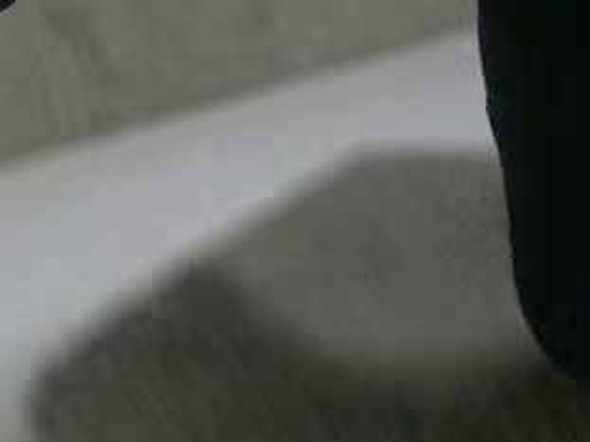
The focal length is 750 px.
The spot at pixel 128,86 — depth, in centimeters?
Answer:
67.0 centimeters
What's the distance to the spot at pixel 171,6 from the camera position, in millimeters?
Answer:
673 millimeters
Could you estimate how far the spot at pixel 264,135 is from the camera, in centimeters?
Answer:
57.7 centimeters
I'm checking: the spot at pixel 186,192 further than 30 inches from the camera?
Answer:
No
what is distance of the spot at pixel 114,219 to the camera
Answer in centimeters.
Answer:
46.2 centimeters
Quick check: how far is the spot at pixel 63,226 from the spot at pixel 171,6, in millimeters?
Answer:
287 millimeters
